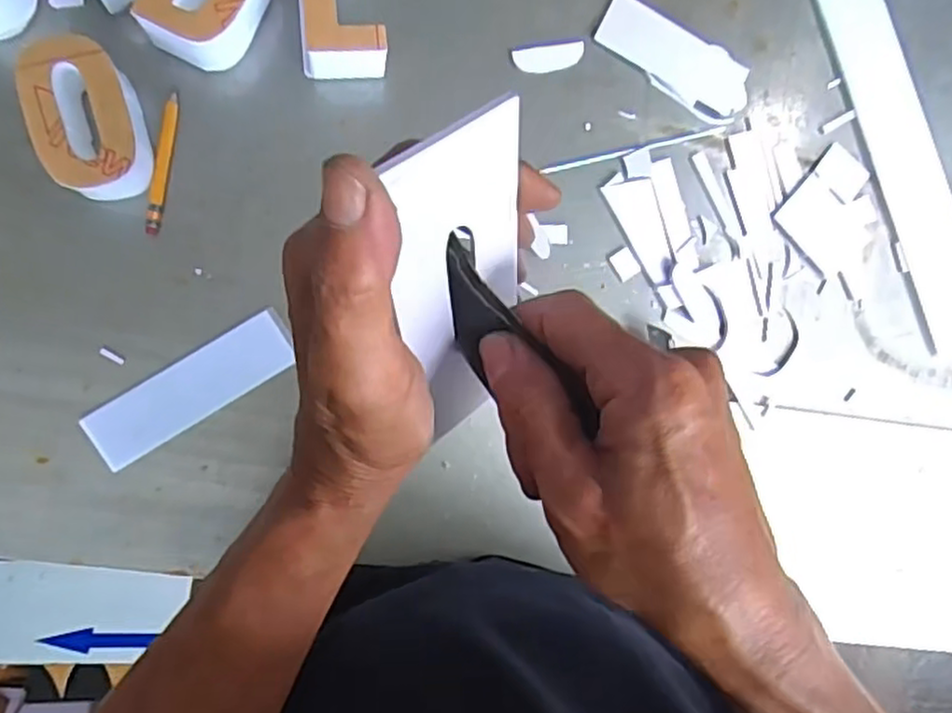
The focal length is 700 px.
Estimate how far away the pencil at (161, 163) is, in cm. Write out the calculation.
Edges: (174, 92), (150, 234)
Real size across the view ≈ 9.0 cm
Size in pixels = sqrt((174 - 150)^2 + (234 - 92)^2) = 144 px
Depth = focal length * real size / size in pixels = 700 * 9.0 / 144 = 43.8 cm
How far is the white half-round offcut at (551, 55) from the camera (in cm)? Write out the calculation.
Edges: (512, 61), (584, 52)
Real size across the view ≈ 5.0 cm
Size in pixels = sqrt((584 - 512)^2 + (61 - 52)^2) = 73 px
Depth = focal length * real size / size in pixels = 700 * 5.0 / 73 = 47.9 cm
